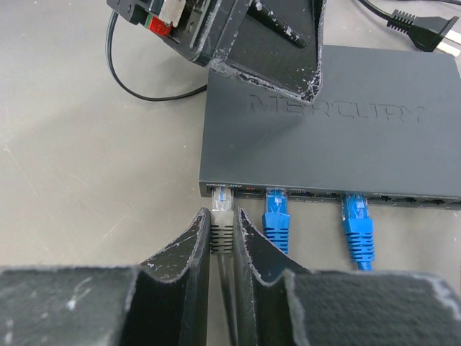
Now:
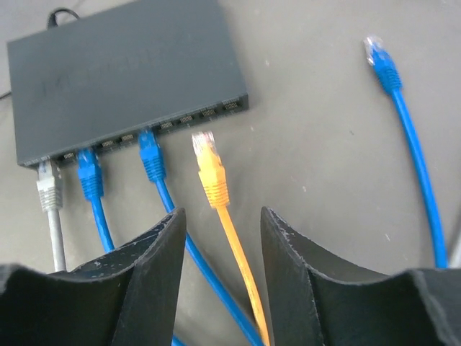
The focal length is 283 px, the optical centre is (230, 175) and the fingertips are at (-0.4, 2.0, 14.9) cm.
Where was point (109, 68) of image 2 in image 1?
[332, 110]
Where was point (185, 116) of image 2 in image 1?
[400, 196]
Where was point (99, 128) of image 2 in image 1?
[305, 175]
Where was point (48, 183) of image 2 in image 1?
[226, 218]
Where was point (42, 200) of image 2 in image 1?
[215, 239]
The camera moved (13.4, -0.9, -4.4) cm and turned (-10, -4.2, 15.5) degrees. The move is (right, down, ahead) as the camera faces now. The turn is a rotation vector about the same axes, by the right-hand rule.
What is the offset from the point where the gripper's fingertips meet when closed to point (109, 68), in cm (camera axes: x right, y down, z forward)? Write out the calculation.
In image 1: (332, 110)
Lens distortion: small
With the camera's turn undone = (332, 110) rotated by (10, 4.2, -15.5) degrees = (333, 22)
Parallax in x = 333 − 109 = 224 px
Pixels from centre = 333 − 230 = 103 px
Depth = (focal length × move right − pixels from centre × move ahead) ÷ parallax = (283 × 13.4 − 103 × (-4.4)) ÷ 224 = (3792.2 − (-453.2)) ÷ 224 = 4245.4 ÷ 224 = 19.0 cm
Right of the camera = (x − centre x) × depth ÷ focal length = (109 − 230) × 19.0 ÷ 283 = -8.1 cm
Down from the camera = (y − centre y) × depth ÷ focal length = (68 − 175) × 19.0 ÷ 283 = -7.2 cm
Offset = (right, down, depth) − fingertips = (-8.1, -7.2, 19.0) − (-0.4, 2.0, 14.9) = (-7.7, -9.2, 4.1) cm
Between the fingers? no
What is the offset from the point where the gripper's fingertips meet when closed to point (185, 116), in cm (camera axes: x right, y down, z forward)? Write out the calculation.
In image 1: (400, 196)
Lens distortion: small
With the camera's turn undone = (400, 196) rotated by (10, 4.2, -15.5) degrees = (425, 94)
Parallax in x = 425 − 185 = 240 px
Pixels from centre = 425 − 230 = 195 px
Depth = (focal length × move right − pixels from centre × move ahead) ÷ parallax = (283 × 13.4 − 195 × (-4.4)) ÷ 240 = (3792.2 − (-858)) ÷ 240 = 4650.2 ÷ 240 = 19.4 cm
Right of the camera = (x − centre x) × depth ÷ focal length = (185 − 230) × 19.4 ÷ 283 = -3.1 cm
Down from the camera = (y − centre y) × depth ÷ focal length = (116 − 175) × 19.4 ÷ 283 = -4.0 cm
Offset = (right, down, depth) − fingertips = (-3.1, -4.0, 19.4) − (-0.4, 2.0, 14.9) = (-2.7, -6.0, 4.5) cm
Between the fingers? no
